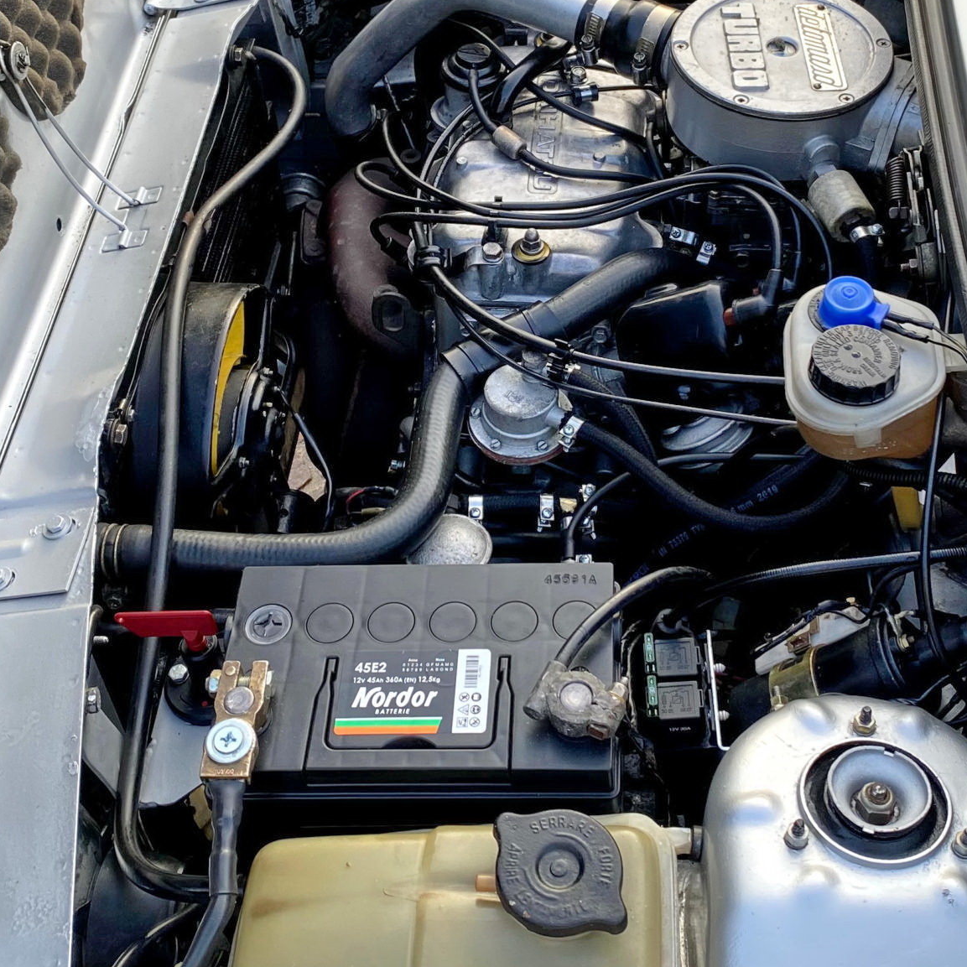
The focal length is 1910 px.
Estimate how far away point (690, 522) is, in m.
1.306
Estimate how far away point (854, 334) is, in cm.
115.0
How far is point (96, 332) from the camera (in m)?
1.237
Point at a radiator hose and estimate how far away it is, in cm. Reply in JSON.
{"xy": [424, 445], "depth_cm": 126.9}
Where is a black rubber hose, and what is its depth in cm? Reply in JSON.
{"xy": [167, 504], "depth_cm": 117.1}
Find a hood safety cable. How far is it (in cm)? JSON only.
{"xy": [27, 95], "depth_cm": 125.2}
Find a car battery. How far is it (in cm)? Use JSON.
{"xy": [418, 686], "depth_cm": 110.4}
